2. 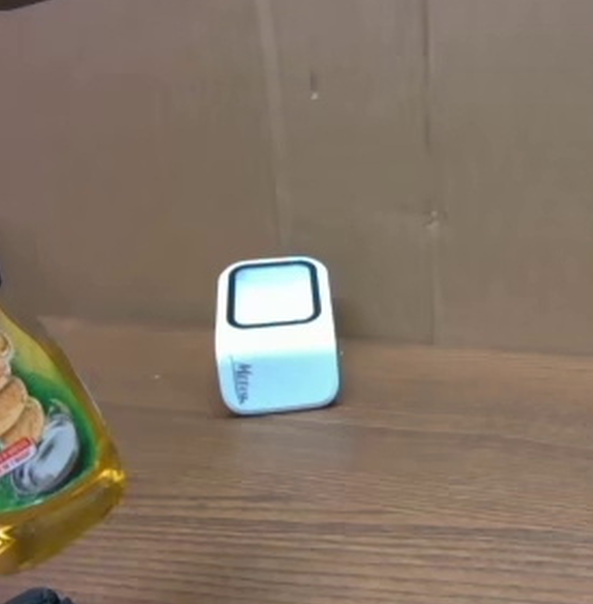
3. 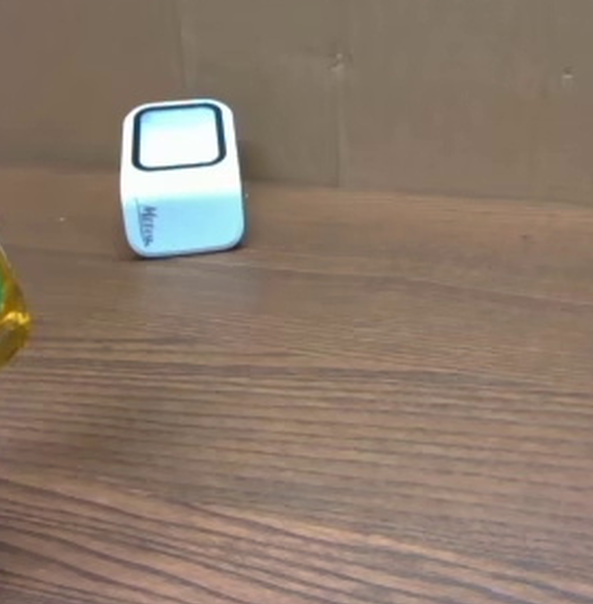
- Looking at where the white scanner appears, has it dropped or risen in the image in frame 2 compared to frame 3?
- Dropped.
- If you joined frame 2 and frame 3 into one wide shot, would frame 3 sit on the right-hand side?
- Yes.
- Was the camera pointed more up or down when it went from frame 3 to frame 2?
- Up.
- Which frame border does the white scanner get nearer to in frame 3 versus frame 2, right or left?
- Left.
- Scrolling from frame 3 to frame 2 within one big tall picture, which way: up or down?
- Up.
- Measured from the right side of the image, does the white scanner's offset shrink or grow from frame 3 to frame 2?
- Shrink.
